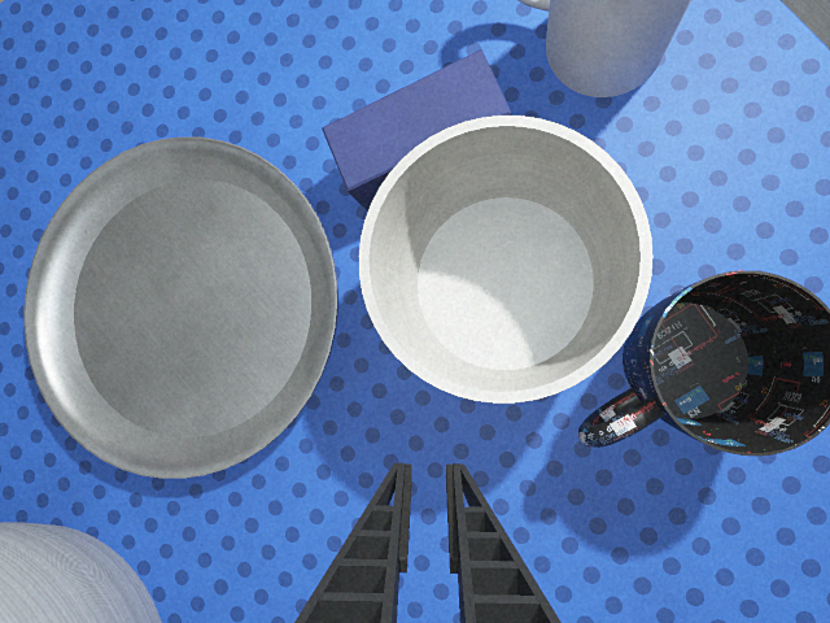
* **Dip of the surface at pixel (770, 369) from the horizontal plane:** 85°
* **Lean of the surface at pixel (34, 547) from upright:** 12°
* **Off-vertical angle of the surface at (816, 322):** 1°
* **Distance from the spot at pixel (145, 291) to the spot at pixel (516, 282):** 9 inches
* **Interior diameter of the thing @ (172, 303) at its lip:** 8 inches
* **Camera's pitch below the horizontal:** 79°
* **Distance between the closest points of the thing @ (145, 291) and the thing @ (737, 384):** 6 inches
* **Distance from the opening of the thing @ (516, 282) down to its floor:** 3 inches
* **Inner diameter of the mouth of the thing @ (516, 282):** 4 inches
